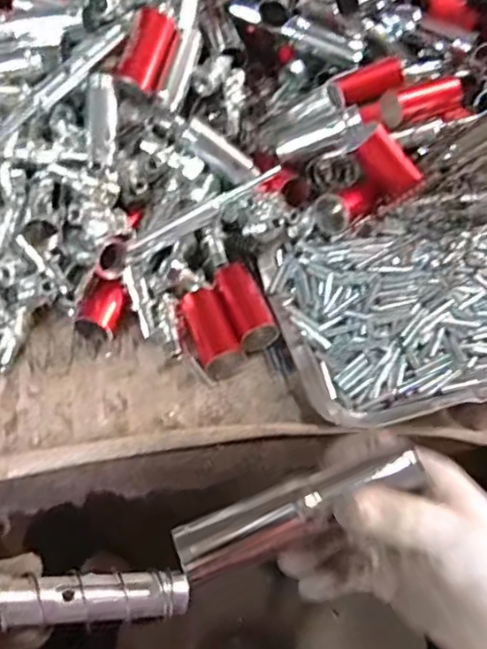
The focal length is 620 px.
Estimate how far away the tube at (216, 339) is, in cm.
45.6
